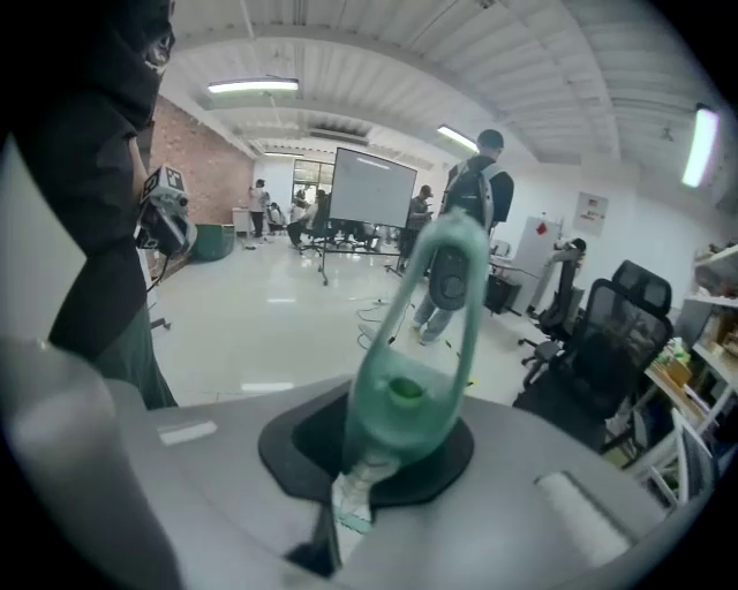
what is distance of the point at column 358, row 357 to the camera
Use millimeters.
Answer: 1238 millimeters.
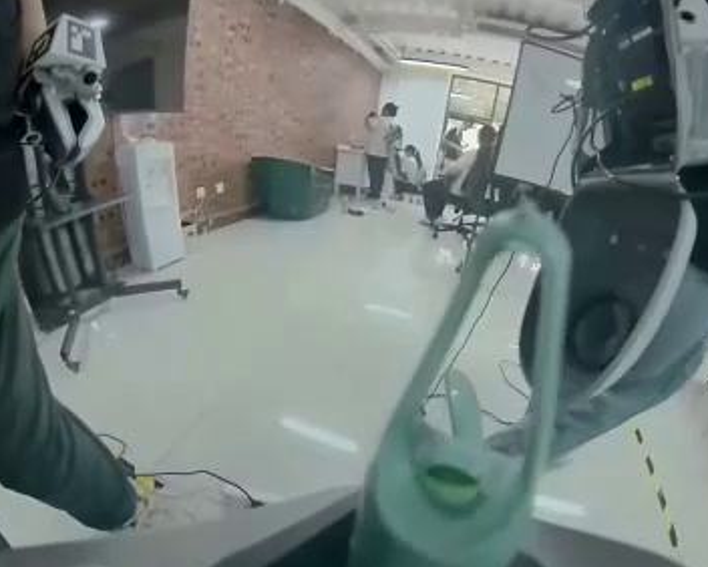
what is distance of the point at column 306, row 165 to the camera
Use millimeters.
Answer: 3258 millimeters.
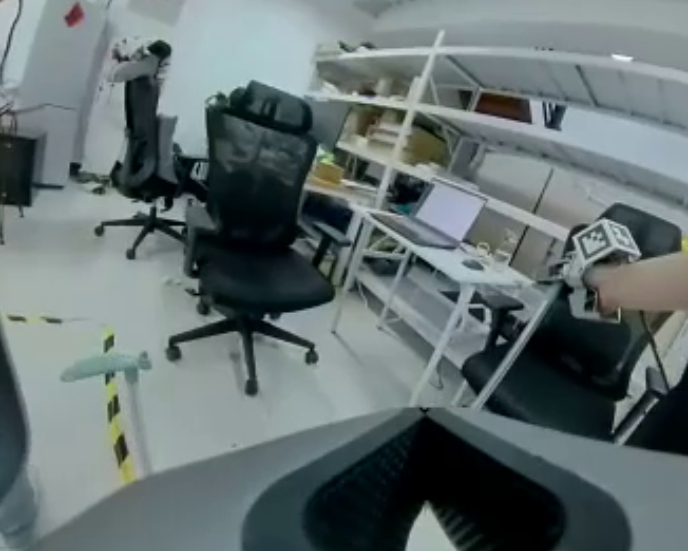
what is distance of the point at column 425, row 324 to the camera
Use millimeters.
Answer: 1922 millimeters.
